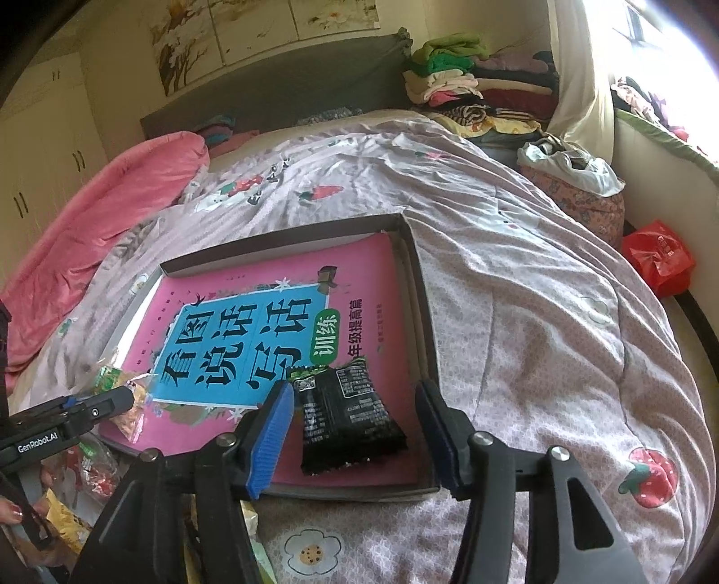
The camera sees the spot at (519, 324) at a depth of 16.6 centimetres.
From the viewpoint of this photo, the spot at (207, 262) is 28.4 centimetres away.
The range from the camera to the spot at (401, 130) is 64.5 centimetres.
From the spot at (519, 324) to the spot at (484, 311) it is 2.8 centimetres.
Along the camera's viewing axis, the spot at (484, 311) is 18.3 centimetres out.
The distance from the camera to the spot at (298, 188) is 43.9 centimetres.
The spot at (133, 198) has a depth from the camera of 54.1 centimetres.
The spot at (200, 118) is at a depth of 144.3 centimetres.
